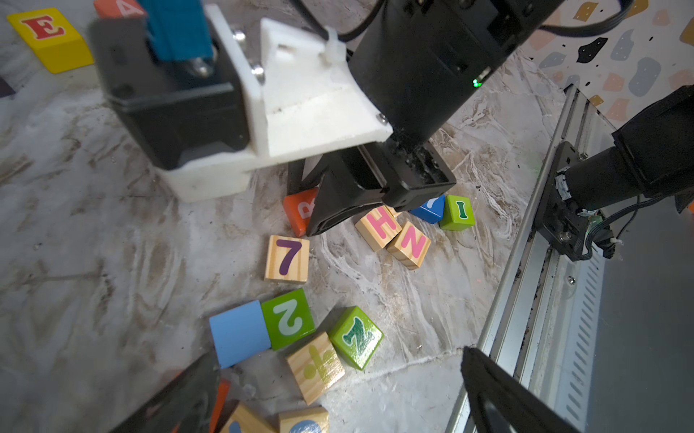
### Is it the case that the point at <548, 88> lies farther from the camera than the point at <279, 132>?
yes

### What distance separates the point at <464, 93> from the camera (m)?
0.107 metres

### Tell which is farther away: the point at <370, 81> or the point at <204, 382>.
the point at <370, 81>

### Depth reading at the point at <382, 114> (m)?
0.111 metres

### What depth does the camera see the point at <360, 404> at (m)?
0.174 metres

